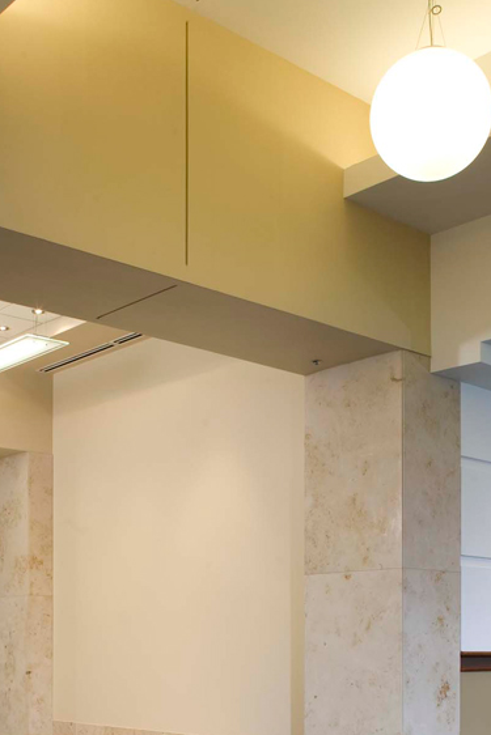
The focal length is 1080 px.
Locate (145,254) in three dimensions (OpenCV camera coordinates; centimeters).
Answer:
(-66, -75, 712)

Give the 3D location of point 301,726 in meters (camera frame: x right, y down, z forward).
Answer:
(0.51, 3.23, 10.12)

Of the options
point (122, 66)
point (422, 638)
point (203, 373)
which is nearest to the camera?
point (122, 66)

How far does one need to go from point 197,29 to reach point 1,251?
7.66 feet

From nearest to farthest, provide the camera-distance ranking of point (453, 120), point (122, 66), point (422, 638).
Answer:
point (453, 120), point (122, 66), point (422, 638)

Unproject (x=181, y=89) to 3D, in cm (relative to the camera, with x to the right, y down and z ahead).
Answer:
(-45, -197, 752)

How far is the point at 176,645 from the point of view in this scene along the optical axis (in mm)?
11757

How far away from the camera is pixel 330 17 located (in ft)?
25.7

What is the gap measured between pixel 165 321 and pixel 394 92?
9.79ft

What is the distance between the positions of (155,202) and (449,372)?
338cm

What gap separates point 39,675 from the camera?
13.7m

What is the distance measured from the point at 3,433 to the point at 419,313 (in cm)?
670

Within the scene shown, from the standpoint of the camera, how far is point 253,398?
11158 mm

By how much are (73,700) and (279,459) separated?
15.2 feet

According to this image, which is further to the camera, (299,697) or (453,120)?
(299,697)

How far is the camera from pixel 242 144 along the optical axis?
7892 mm

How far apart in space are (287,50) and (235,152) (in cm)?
110

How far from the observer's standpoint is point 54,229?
21.8ft

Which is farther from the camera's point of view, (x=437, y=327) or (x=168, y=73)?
(x=437, y=327)

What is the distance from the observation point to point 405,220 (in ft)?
29.9

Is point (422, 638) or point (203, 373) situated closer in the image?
point (422, 638)

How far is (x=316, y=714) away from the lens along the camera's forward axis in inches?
371

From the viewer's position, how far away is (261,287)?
310 inches
